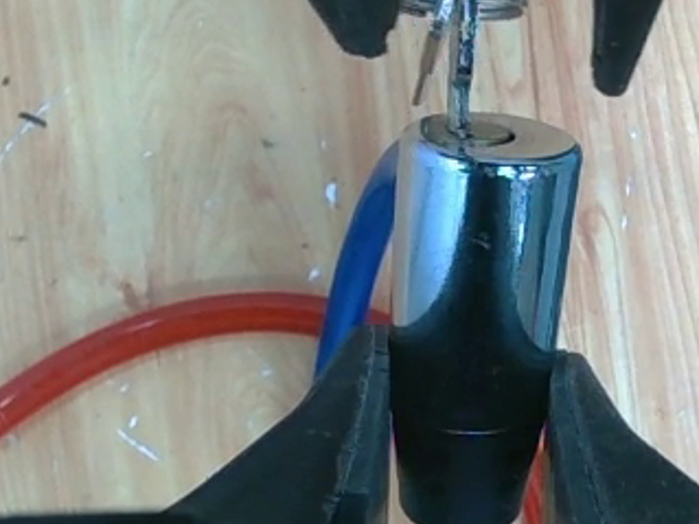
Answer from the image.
> Let me check the distance from point column 253, row 479 to point column 84, row 60. Use cm.
Around 26.0 centimetres.
> Let me know the depth of point column 292, row 454. Use cm.
Around 9.5 centimetres.
> How much further from the camera does point column 29, row 202 appear to be than point column 551, row 378? Use cm.
Around 19.7 centimetres.
